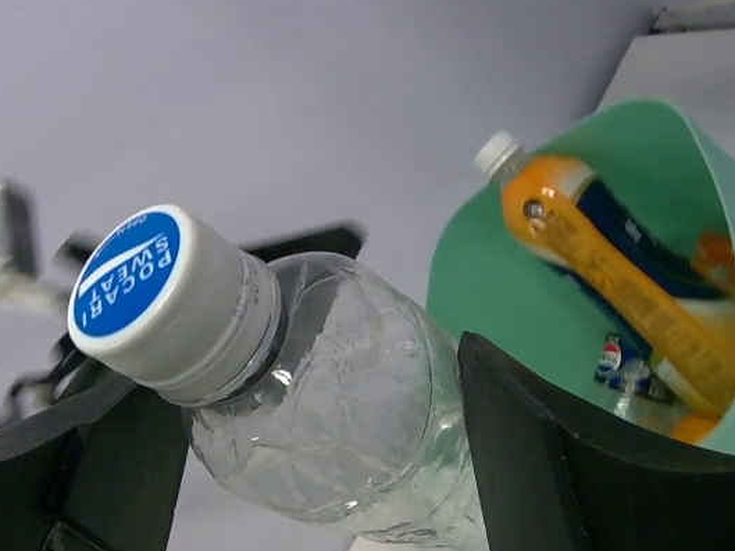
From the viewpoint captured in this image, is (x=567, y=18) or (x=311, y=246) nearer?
(x=311, y=246)

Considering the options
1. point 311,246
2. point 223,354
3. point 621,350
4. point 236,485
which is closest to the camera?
point 223,354

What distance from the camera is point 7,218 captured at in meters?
0.23

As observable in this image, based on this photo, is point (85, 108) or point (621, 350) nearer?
point (621, 350)

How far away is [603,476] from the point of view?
0.217 ft

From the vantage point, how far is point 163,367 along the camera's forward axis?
0.10m

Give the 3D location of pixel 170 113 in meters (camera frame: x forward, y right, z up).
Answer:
(0.539, -0.196, 0.162)

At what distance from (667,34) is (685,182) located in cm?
38.6

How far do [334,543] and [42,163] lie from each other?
650 mm

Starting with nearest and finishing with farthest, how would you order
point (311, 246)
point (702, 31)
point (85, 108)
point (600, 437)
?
point (600, 437)
point (311, 246)
point (85, 108)
point (702, 31)

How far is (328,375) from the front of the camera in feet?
0.39

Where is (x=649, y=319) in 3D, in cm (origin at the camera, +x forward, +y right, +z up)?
(33.5, 17.0, -2.7)

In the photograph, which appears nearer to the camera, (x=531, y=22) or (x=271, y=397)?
(x=271, y=397)

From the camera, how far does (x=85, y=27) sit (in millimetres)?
484

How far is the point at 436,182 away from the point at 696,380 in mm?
388

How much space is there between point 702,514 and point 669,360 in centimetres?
33.4

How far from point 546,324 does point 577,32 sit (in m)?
0.40

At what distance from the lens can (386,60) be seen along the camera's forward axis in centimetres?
59.2

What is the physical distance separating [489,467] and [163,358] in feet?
0.24

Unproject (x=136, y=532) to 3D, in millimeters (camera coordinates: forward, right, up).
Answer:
(102, -44, -49)

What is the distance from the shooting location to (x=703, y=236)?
0.39 metres

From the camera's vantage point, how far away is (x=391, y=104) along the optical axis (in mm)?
611

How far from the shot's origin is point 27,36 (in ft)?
1.54
